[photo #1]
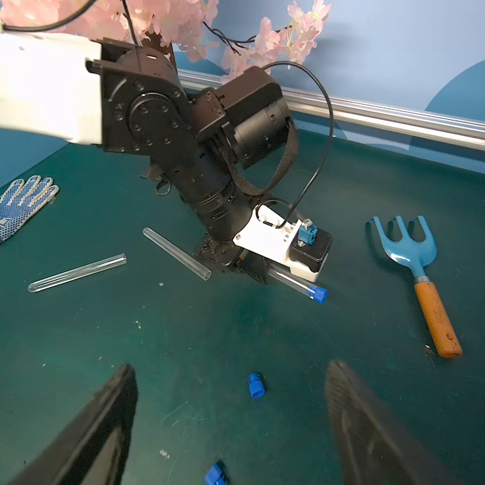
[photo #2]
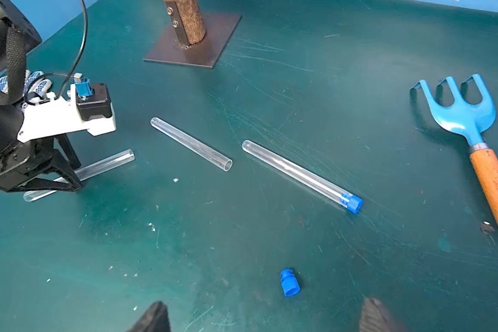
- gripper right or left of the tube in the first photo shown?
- right
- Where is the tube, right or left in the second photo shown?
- right
